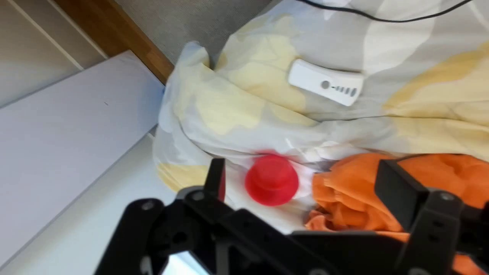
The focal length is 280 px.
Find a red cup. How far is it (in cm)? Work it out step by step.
Location: (272, 178)
Endpoints: (257, 201), (288, 160)
Span in pixels = sqrt((288 - 257)^2 + (201 - 160)^2) = 51 px
True span: about 11.8 cm
Depth = focal length * true span / span in pixels = 280 * 11.8 / 51 = 64.8 cm
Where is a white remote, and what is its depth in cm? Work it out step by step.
Location: (335, 84)
Endpoints: (288, 74), (360, 91)
Span in pixels = sqrt((360 - 288)^2 + (91 - 74)^2) = 74 px
True span: about 13.3 cm
Depth = focal length * true span / span in pixels = 280 * 13.3 / 74 = 50.3 cm
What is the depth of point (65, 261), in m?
0.807
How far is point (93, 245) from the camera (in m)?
0.871
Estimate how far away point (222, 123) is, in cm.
58.2
